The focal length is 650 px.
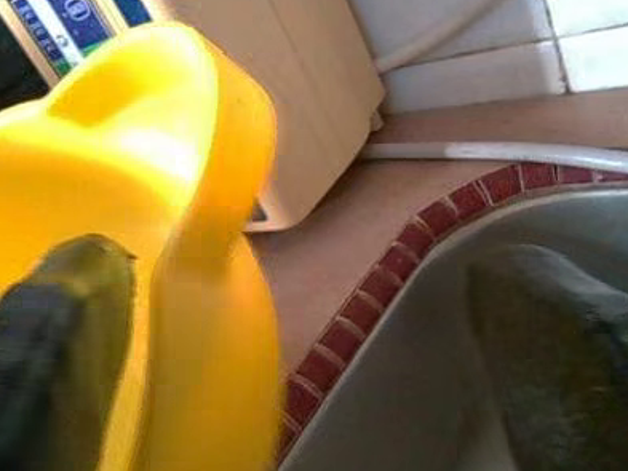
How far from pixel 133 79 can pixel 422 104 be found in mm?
348

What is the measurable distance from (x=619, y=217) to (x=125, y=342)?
0.287 metres

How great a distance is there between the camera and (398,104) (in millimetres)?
466

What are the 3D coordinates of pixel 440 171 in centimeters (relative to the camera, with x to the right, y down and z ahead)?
(7.4, -3.9, 38.7)

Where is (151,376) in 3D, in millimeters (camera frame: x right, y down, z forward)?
(-24, 20, 91)

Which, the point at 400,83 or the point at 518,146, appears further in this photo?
the point at 400,83

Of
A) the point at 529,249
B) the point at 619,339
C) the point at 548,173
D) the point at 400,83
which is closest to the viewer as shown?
the point at 619,339

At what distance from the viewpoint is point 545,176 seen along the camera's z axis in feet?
1.140

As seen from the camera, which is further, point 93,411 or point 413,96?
point 413,96

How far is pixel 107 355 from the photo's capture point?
0.279ft

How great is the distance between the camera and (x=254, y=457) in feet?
0.357

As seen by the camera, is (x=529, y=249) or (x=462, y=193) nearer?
(x=529, y=249)

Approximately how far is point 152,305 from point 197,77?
0.143ft

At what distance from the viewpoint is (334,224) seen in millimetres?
390

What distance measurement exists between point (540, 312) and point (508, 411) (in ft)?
0.050

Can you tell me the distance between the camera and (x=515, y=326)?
8.9 cm

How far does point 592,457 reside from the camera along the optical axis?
0.073 meters

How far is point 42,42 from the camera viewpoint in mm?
359

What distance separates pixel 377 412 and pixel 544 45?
0.232m

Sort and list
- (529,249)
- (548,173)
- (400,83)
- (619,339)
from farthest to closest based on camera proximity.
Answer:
(400,83)
(548,173)
(529,249)
(619,339)

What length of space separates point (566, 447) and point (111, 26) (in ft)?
1.008

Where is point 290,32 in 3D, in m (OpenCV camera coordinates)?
(-0.014, -0.114, 0.355)

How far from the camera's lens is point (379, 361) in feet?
1.059
